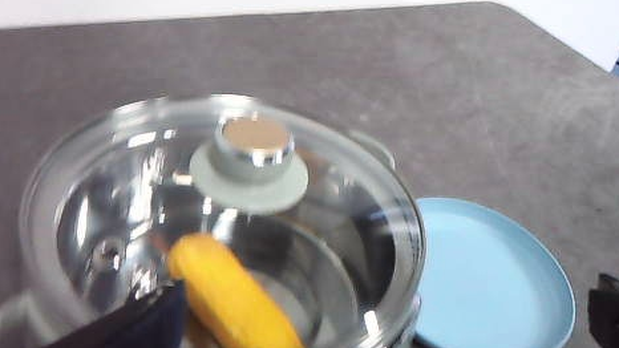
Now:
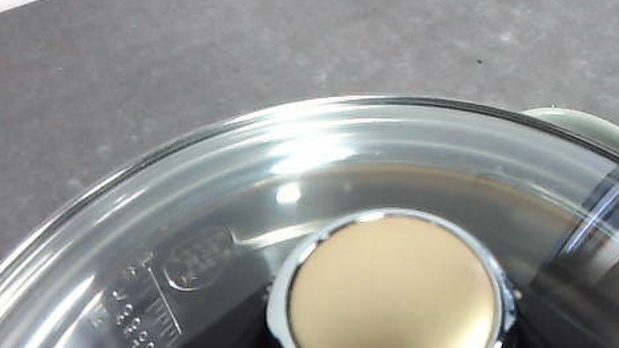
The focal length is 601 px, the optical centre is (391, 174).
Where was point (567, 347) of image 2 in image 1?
on the gripper
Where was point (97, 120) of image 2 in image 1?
[82, 107]
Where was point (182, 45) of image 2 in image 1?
[147, 76]
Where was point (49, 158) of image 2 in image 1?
[46, 123]
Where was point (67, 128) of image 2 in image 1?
[60, 108]
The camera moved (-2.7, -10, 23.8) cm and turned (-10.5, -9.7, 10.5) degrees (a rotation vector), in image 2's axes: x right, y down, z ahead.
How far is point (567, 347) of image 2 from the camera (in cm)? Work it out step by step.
In image 1: it moves with the camera, so can't triangulate
Estimated depth ≈ 9.6 cm
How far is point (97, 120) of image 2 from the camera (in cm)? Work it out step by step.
In image 1: (82, 107)
Lens distortion: small
Corrected for the turn = (82, 107) rotated by (10.5, 9.7, -10.5) degrees = (178, 48)
Parallax in x = 178 - 97 = 81 px
Pixels from centre = 178 - 391 = -213 px
Depth = (focal length × move right - pixels from centre × move ahead) / parallax = (601 × (-2.7) - (-213) × 23.8) / 81 = (-1622.7 - (-5069.4)) / 81 = 3446.7 / 81 = 42.6 cm
